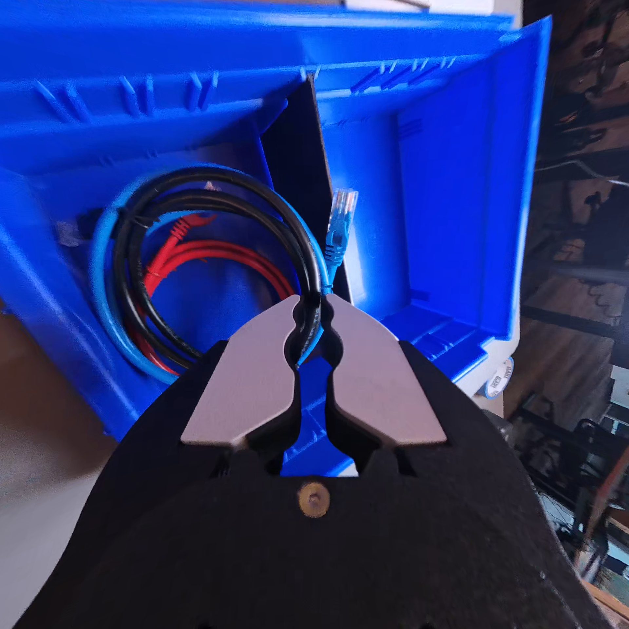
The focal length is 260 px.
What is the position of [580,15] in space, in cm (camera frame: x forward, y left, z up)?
(130.1, -131.2, 147.2)

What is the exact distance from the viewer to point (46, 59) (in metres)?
0.071

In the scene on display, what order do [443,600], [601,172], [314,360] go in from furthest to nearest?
[601,172]
[314,360]
[443,600]

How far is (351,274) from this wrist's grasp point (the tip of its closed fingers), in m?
0.119

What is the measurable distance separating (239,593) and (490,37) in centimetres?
23.5

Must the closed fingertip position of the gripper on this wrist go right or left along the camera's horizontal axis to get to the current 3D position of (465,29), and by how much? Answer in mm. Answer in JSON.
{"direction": "right", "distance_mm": 71}

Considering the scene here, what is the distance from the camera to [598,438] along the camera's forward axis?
247.4 centimetres

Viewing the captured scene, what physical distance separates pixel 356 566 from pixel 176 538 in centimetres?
3.0

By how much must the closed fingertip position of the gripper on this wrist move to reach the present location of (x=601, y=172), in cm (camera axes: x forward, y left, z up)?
(108.1, -133.2, 65.1)

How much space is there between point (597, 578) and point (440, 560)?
528.8 centimetres

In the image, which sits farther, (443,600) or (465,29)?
(465,29)

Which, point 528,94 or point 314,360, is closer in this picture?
point 528,94

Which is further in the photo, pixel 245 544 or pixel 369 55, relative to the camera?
pixel 369 55

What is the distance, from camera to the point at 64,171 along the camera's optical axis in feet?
0.459

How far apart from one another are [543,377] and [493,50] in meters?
3.636

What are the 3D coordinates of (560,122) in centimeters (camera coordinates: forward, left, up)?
(127.8, -119.2, 92.9)

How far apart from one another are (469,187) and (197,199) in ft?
0.661

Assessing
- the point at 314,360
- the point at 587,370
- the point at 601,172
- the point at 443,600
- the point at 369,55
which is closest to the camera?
the point at 443,600

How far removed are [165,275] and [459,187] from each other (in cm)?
23.1

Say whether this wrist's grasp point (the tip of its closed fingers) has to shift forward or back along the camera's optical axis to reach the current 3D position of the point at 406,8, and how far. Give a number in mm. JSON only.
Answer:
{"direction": "forward", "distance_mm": 58}

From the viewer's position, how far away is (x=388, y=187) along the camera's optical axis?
24.8 centimetres

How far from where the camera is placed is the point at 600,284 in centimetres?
147.1

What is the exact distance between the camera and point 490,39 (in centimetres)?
13.9

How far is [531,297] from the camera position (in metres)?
2.112

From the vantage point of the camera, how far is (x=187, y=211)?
5.55 inches

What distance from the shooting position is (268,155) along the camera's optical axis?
0.182 m

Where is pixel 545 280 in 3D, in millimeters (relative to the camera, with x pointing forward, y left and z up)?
(2155, -1887, 274)
